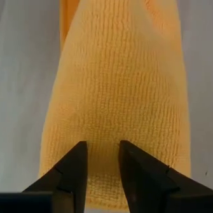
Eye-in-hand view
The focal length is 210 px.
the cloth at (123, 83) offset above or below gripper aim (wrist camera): 3.1 cm up
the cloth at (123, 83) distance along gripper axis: 3.2 cm
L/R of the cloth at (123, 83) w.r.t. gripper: right
